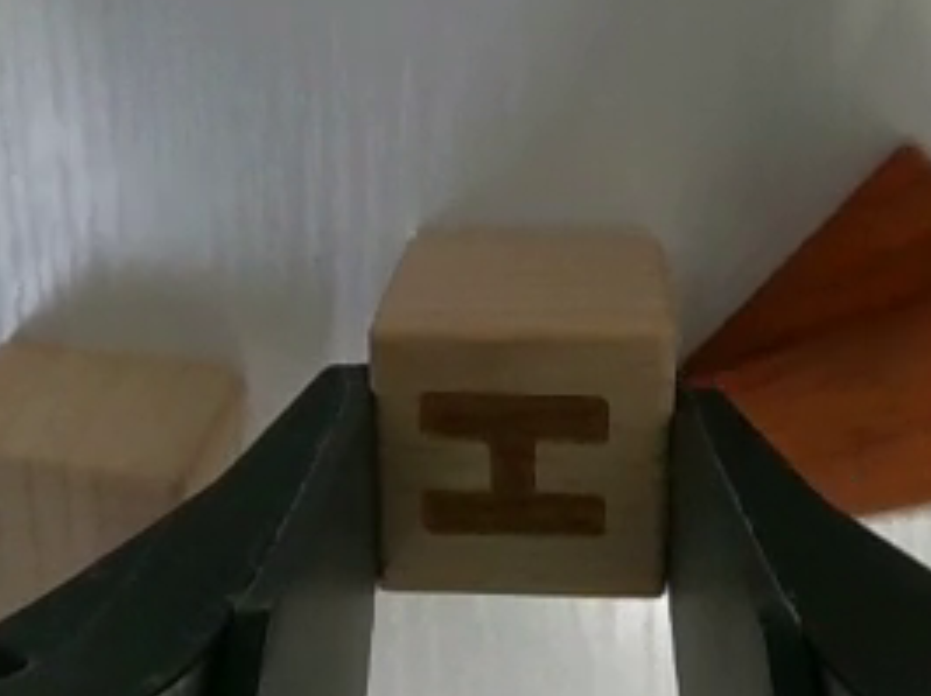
Query: what depth is the lettered cube at (x=519, y=344) at
(Unit: centimeters)
Result: About 13.0 centimeters
Query: What's the biggest dimension of the lettered cube at (x=519, y=344), in centimeters?
Result: About 4.0 centimeters
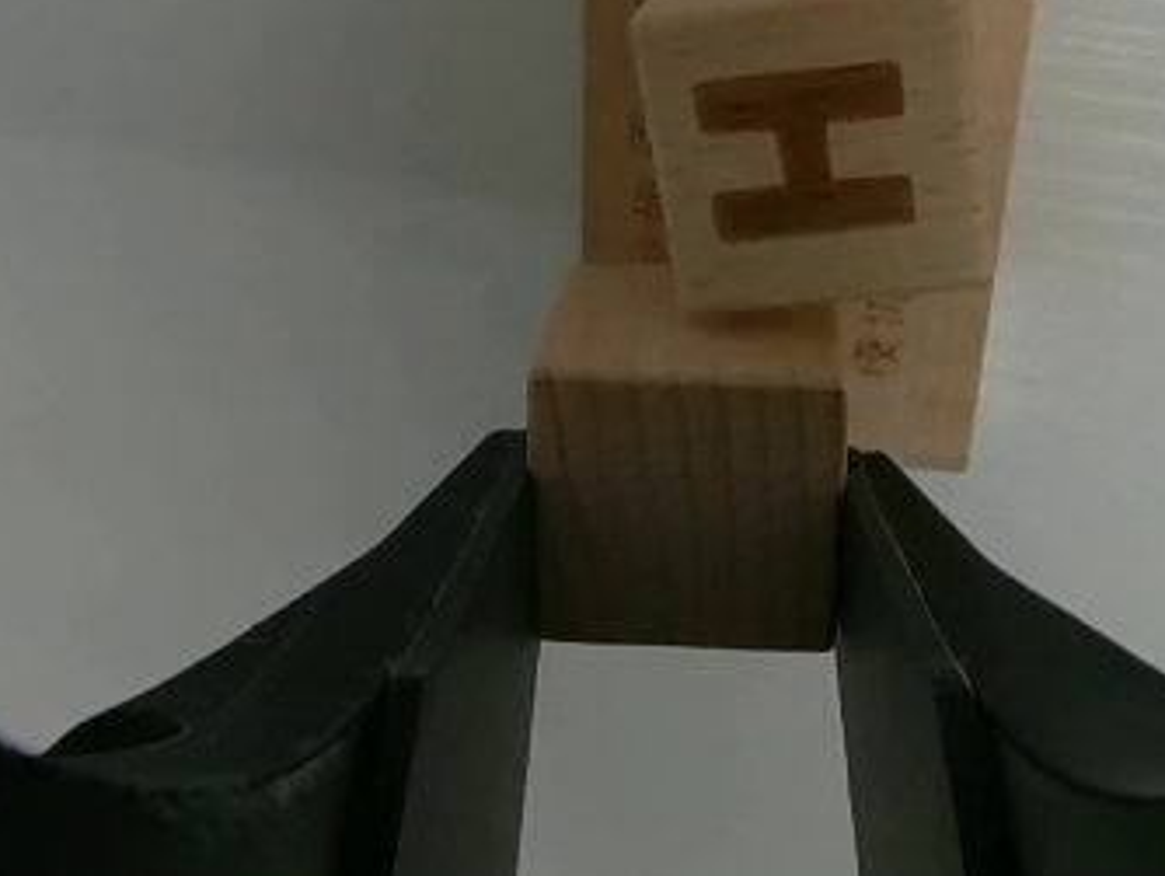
Query: what depth is the pale wood cube at (x=685, y=438) at
(Unit: centimeters)
Result: About 12.7 centimeters
